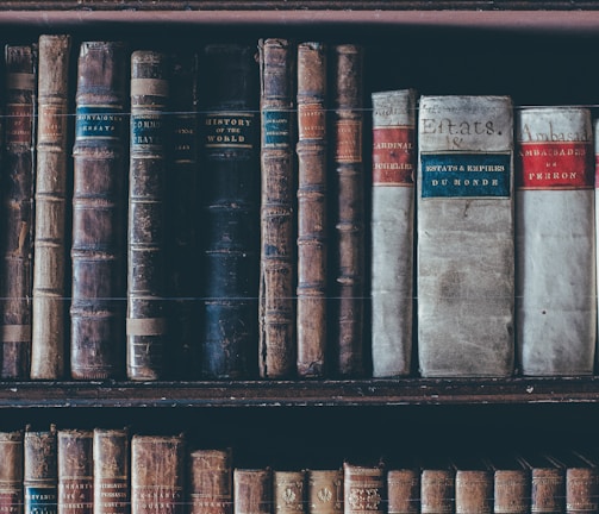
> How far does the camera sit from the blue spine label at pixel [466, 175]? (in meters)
The blue spine label at pixel [466, 175] appears at a camera distance of 1.337 m.
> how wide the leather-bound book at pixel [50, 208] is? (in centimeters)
A grasp on the leather-bound book at pixel [50, 208] requires a jaw opening of about 3.0 cm.
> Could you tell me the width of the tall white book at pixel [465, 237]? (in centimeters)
The tall white book at pixel [465, 237] is approximately 9.9 cm in width.
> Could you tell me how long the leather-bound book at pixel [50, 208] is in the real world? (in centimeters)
A ruler laid along the leather-bound book at pixel [50, 208] would read about 35.7 cm.
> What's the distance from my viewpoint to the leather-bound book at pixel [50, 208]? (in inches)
The leather-bound book at pixel [50, 208] lies at roughly 52.8 in from the camera.
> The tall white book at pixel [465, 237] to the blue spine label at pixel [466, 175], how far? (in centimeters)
The Euclidean distance from the tall white book at pixel [465, 237] to the blue spine label at pixel [466, 175] measures 6.4 cm.
